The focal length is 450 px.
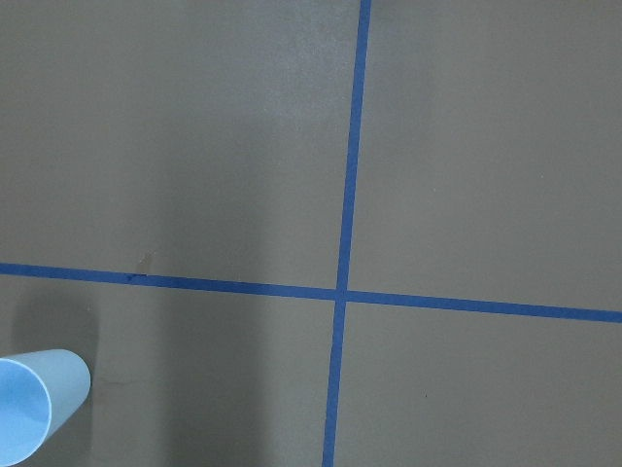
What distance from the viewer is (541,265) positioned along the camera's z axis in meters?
0.41

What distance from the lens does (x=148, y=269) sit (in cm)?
40.6

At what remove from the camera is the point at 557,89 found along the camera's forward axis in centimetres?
42.0

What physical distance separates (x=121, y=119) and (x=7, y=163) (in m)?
0.11

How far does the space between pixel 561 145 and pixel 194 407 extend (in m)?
0.41

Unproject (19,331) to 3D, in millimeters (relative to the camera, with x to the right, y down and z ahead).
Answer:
(-263, 90, 403)

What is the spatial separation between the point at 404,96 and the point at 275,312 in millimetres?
232

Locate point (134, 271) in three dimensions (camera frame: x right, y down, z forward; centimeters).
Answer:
(-16.0, 3.6, 40.6)

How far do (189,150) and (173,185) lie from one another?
3.5 centimetres

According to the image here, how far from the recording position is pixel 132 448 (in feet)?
1.31

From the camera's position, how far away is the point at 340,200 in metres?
0.41

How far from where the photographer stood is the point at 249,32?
1.372 ft

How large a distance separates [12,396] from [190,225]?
0.21 m

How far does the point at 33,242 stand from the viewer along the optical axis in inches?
15.97

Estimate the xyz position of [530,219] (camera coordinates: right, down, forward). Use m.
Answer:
(0.202, -0.011, 0.414)

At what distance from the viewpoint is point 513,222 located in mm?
414

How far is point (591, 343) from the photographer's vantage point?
41.0 centimetres

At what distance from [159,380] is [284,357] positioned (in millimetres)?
113
